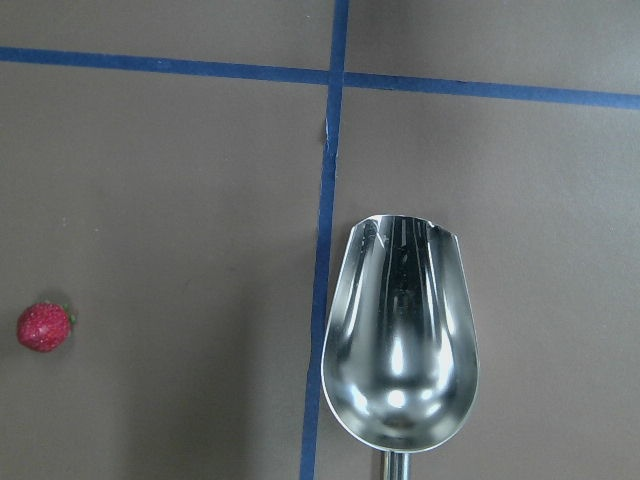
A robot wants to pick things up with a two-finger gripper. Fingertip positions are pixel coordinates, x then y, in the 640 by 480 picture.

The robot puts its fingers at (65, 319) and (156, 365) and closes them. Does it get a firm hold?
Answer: No

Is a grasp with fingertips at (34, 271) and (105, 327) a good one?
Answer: No

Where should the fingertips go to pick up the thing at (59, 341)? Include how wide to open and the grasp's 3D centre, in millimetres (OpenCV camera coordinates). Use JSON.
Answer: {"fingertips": [[38, 286], [63, 362]], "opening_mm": 54, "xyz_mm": [-183, 59, 313]}

